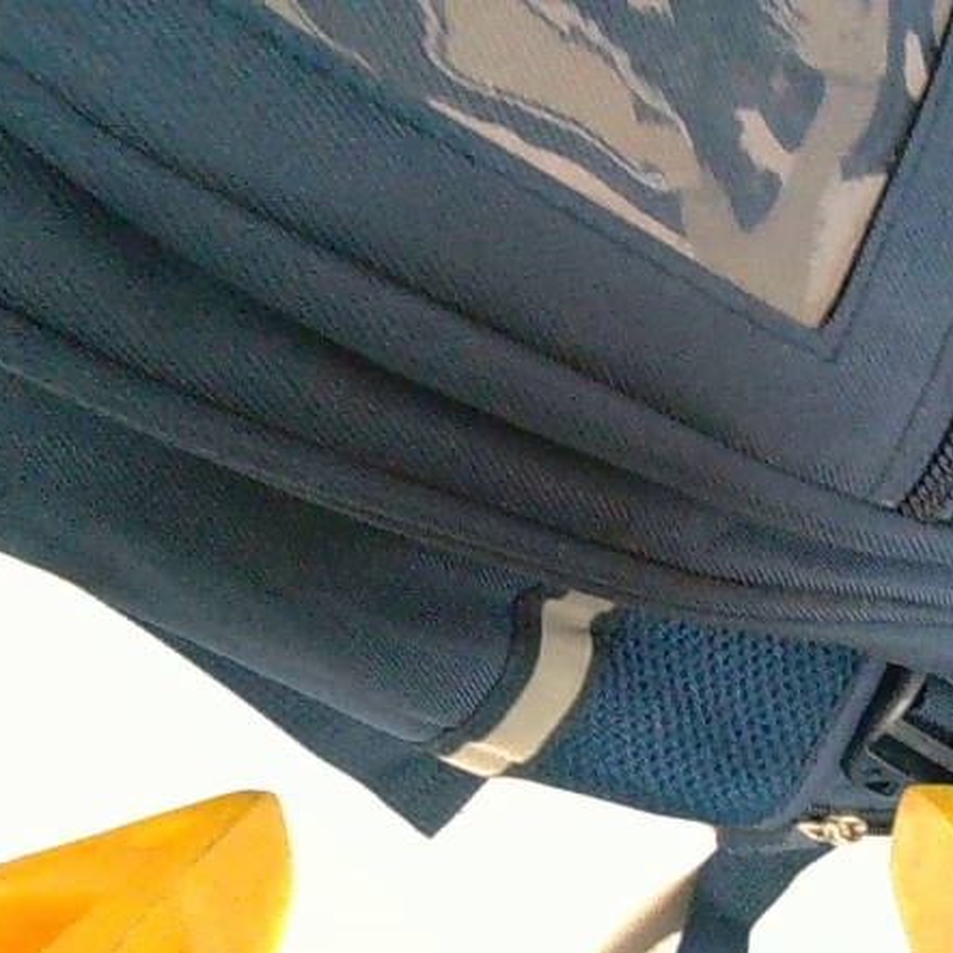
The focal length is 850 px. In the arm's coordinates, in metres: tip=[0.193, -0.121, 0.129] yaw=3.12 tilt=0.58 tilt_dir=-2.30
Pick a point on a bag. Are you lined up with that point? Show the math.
Bag: pixel (425, 324)
Spot straight below the gripper: (470, 723)
Error right in the image ~ -0.013 m
Error up in the image ~ 0.059 m
Image right, in the arm's axes = (cos(yaw), sin(yaw)) = (cos(3.12), sin(3.12)) = (-1.000, 0.022)
Image up, in the arm's axes = (-sin(yaw), cos(yaw)) = (-0.022, -1.000)
Move = error right * image right + error up * image up = -0.013 * (-1.000, 0.022) + 0.059 * (-0.022, -1.000) = (0.012, -0.059) m
New position = tip + move = (0.193, -0.121) + (0.012, -0.059) = (0.205, -0.180) m
Length of the move = sqrt(0.012**2 + (-0.059)**2) = 0.060 m
Lined up (within 0.02 m)? 0.060 >= 0.02, so no
